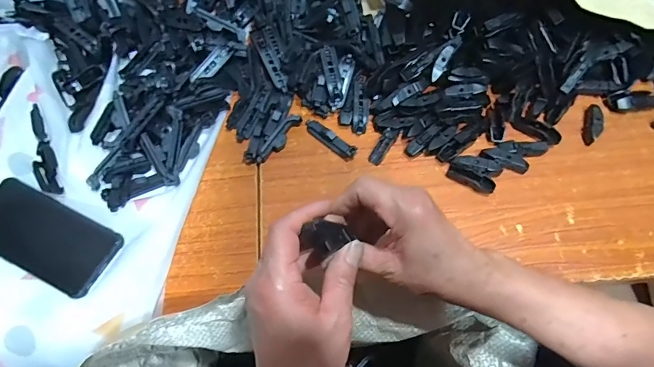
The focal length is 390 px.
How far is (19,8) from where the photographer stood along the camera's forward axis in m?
0.542

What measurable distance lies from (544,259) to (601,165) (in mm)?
139

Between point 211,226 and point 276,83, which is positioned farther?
point 276,83

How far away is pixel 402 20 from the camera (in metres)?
0.509

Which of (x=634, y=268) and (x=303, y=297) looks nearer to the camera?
(x=303, y=297)

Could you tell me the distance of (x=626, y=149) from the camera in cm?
44.6

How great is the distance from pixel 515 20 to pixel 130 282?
1.689ft

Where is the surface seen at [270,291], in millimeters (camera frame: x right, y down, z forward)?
(-36, 69, 245)

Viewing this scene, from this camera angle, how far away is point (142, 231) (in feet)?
1.409

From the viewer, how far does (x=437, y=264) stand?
27.5 centimetres

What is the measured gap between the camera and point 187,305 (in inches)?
15.40

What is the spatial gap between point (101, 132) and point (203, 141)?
12.0 cm

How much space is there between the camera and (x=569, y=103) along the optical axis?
45.6cm

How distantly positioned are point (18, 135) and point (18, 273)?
0.170 metres

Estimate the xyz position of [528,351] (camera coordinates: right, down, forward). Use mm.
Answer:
(180, 150, 336)

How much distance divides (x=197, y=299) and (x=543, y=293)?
31.6 centimetres

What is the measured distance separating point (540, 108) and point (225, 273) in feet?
1.336

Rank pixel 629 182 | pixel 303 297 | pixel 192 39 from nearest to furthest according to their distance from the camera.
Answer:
pixel 303 297, pixel 629 182, pixel 192 39

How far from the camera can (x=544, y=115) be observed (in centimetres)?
46.5

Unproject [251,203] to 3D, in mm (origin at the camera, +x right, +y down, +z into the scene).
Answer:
(-85, 23, 436)

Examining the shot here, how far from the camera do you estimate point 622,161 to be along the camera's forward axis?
438 mm

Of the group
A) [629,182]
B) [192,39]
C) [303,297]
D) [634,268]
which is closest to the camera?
[303,297]
